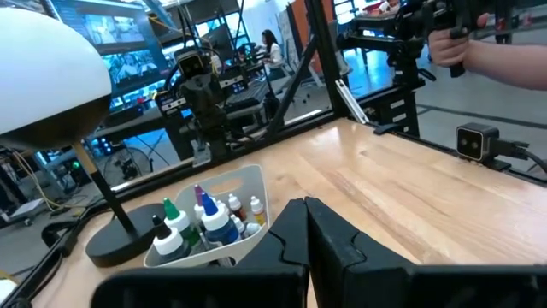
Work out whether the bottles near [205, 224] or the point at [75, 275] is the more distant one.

the point at [75, 275]

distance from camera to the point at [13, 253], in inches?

108.4 in

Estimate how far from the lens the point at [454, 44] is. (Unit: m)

0.518 m

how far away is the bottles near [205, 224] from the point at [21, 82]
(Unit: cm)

30.7 cm

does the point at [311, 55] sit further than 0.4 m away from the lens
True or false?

true

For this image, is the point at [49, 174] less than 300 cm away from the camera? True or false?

false

